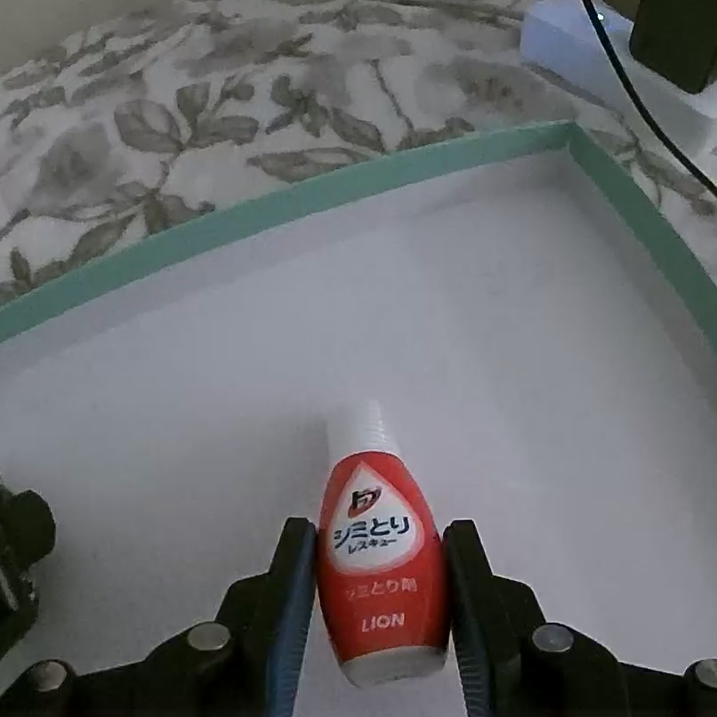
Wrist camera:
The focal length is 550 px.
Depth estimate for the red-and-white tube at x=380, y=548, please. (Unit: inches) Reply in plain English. Along the camera's viewing axis, the red-and-white tube at x=380, y=548 is 4.2 inches out.
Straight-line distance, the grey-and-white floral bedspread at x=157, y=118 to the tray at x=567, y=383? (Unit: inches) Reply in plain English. distance from the grey-and-white floral bedspread at x=157, y=118 to the tray at x=567, y=383 is roughly 8.9 inches
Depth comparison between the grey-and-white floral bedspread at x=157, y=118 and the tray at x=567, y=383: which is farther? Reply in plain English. Of the grey-and-white floral bedspread at x=157, y=118 and the tray at x=567, y=383, the one with the larger depth is the grey-and-white floral bedspread.
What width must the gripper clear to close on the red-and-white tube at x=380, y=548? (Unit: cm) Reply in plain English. The true width of the red-and-white tube at x=380, y=548 is 2.6 centimetres.
